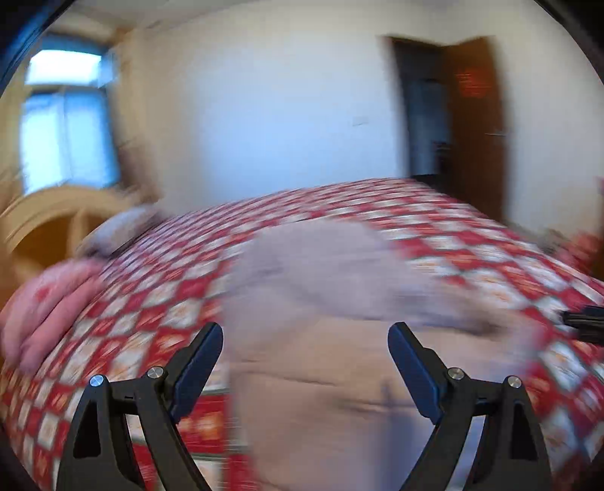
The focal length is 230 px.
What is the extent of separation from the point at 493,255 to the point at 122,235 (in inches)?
59.14

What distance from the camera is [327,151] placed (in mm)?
1993

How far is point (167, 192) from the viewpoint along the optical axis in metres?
1.863

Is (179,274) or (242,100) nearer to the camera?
(179,274)

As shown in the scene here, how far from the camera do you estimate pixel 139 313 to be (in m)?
0.457

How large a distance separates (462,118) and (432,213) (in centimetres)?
211.9

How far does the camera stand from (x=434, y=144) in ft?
11.032

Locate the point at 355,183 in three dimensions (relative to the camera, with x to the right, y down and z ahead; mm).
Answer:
(301, -448, 1296)

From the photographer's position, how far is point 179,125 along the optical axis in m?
1.647

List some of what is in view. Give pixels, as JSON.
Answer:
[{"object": "wooden headboard", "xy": [57, 215]}, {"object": "pale lilac padded coat", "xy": [332, 302]}, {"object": "window", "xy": [64, 125]}]

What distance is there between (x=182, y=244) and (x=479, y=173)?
267.0 centimetres

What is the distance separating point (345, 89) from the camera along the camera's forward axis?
67.94 inches

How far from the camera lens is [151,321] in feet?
1.390

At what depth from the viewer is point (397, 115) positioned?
1865 mm

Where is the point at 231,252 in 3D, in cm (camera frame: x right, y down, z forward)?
(-21.9, -2.2, 68.0)

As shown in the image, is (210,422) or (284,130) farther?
(284,130)

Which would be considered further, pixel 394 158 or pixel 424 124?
pixel 424 124

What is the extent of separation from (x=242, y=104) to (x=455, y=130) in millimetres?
2289
